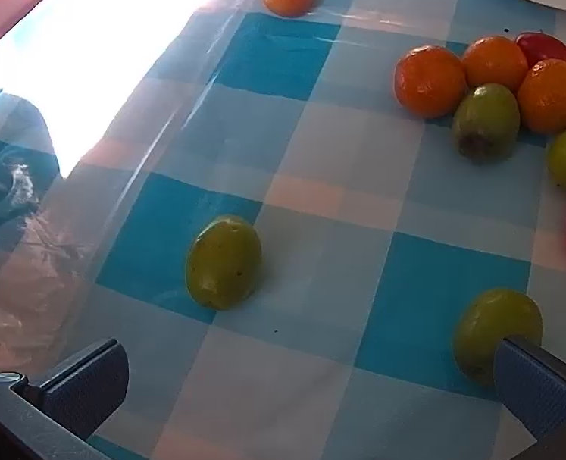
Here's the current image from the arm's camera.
<question>Guess how far pixel (184, 52) is from the lens. Use meters.</question>
<answer>Approx. 0.296 m.</answer>
<question>Estimate the camera's range to pixel (225, 202). Use meters.</question>
<answer>Approx. 0.243 m.</answer>
<question>Where along the depth axis is pixel (308, 447), counting from the camera? Use meters.</question>
<answer>Approx. 0.187 m.</answer>
<question>What distance is pixel (0, 251) from the camera at? Use meters.</question>
<answer>Approx. 0.251 m.</answer>
<question>Identify whichever of pixel (83, 88) and pixel (446, 201) lies farther from the camera.</question>
<answer>Pixel (83, 88).</answer>
